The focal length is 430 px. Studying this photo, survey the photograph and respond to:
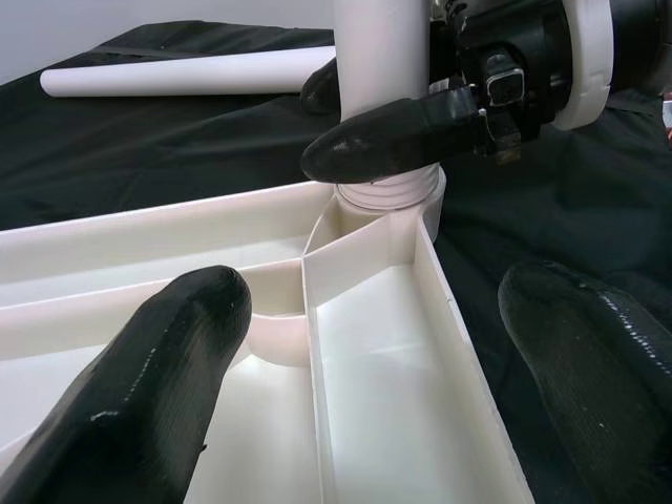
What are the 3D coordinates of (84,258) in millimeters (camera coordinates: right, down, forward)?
(-149, 5, 248)

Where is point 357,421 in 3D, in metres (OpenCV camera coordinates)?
(0.007, 0.066, 0.165)

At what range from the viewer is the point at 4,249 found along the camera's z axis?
0.242m

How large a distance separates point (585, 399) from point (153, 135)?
0.407 m

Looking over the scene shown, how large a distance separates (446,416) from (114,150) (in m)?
0.359

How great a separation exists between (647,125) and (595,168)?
2.83 inches

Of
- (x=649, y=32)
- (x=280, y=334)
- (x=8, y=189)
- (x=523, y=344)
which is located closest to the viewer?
(x=523, y=344)

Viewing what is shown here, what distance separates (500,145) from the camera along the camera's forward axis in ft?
0.512

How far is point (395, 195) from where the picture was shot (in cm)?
20.3

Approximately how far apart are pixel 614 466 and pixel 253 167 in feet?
0.986

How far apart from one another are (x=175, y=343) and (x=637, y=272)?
23.2 centimetres

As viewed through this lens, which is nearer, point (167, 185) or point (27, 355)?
point (27, 355)

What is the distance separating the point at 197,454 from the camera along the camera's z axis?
0.248 feet

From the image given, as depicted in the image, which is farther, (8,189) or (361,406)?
(8,189)

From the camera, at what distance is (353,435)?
0.161 m

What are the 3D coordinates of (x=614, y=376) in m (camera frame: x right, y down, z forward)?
(0.043, 0.020, 0.066)

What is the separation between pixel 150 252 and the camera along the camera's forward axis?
250mm

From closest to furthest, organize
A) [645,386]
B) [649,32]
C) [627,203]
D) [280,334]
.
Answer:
[645,386]
[649,32]
[280,334]
[627,203]

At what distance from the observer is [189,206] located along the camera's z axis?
235 mm

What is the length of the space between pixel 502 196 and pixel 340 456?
189mm

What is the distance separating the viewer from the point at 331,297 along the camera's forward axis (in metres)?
0.211

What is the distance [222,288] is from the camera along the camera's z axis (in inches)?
3.39

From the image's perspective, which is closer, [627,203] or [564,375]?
[564,375]
